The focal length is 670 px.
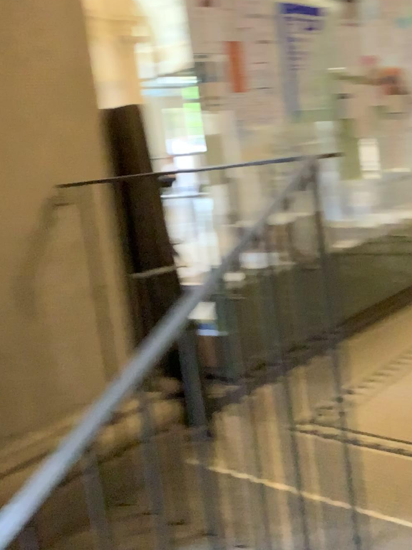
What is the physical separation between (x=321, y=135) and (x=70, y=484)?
7.74 feet

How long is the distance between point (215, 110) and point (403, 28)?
6.56ft

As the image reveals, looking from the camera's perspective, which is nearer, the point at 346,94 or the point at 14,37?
the point at 14,37

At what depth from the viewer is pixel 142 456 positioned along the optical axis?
2180mm

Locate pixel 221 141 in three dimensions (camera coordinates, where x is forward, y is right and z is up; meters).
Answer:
(2.97, 0.07, 0.59)

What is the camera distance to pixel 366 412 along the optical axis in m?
2.53

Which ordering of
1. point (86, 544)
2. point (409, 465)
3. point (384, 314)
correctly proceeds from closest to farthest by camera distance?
point (86, 544) → point (409, 465) → point (384, 314)

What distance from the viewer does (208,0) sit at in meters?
2.92

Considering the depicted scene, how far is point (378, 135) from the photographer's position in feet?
13.3

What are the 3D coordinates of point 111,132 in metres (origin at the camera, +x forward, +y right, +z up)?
(2.40, -0.34, 0.51)

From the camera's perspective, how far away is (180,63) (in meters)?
2.79

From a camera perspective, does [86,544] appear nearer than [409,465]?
Yes

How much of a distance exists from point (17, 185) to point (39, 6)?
552 millimetres

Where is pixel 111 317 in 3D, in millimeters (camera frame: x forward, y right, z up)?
(2228, -313, -142)

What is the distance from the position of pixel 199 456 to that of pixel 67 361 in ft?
1.62

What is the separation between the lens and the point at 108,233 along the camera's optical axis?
2.21 m

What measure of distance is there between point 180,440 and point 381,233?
2.26 meters

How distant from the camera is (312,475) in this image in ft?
6.74

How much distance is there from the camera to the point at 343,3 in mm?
3806

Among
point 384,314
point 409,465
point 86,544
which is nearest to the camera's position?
point 86,544

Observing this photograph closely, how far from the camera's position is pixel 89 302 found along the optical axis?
216 cm

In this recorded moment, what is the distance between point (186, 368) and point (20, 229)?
733mm
